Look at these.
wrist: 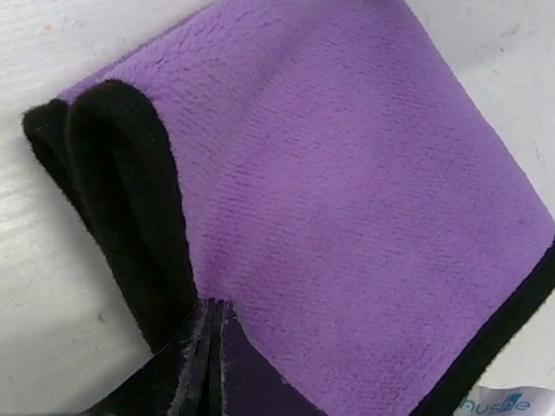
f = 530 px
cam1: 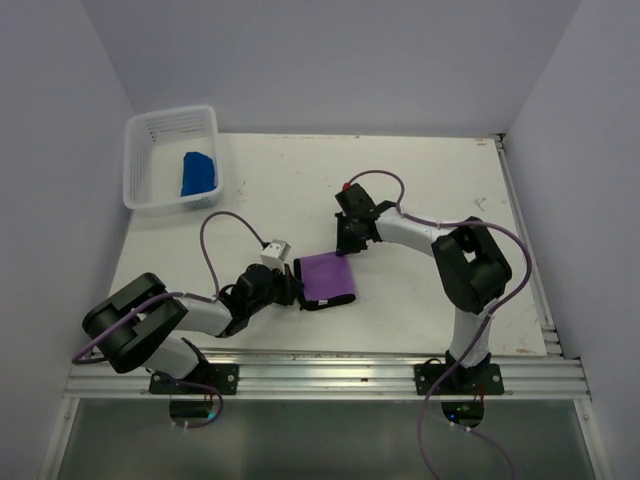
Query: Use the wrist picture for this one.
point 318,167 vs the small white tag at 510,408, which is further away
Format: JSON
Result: {"estimate": "small white tag at 510,408"}
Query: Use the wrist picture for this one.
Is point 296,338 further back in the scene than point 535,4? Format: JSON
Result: {"estimate": false}
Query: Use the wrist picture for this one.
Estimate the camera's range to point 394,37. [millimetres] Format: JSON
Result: {"estimate_mm": 197}
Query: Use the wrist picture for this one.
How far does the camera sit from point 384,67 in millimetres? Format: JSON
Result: {"estimate_mm": 193}
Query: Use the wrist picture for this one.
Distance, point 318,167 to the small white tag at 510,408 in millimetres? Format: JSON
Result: {"estimate_mm": 119}
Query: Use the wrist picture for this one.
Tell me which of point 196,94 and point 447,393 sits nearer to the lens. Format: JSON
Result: {"estimate": "point 196,94"}
